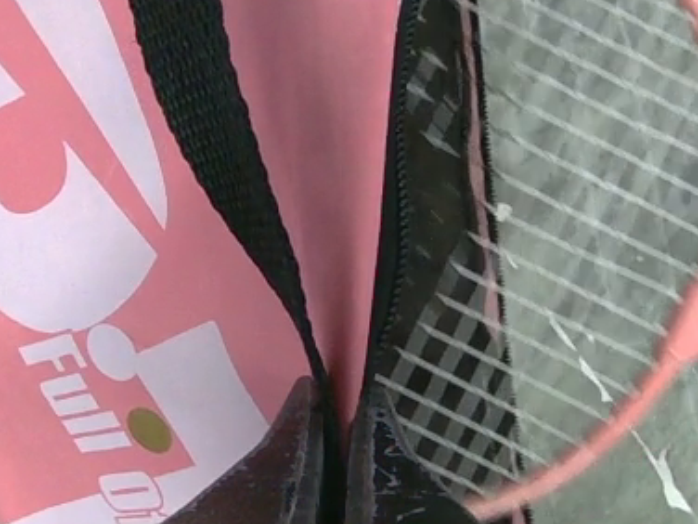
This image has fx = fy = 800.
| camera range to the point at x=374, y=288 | 5 inches |
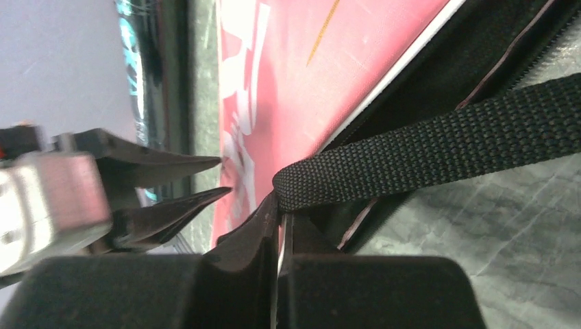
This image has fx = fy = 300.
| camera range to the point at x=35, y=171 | 5 inches |
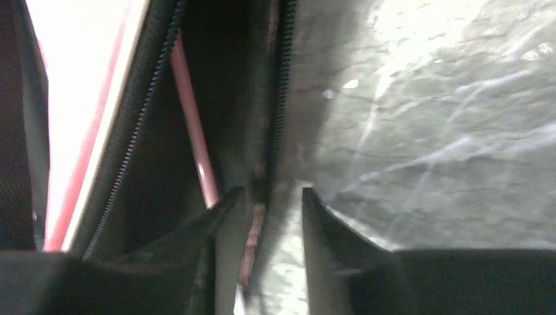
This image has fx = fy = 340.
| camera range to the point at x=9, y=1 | 8 inches |
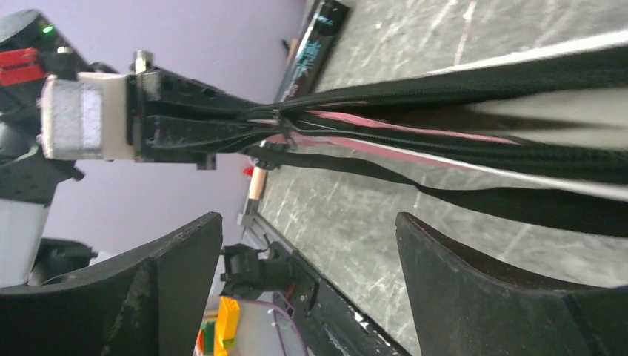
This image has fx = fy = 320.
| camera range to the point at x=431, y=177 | 16 inches |
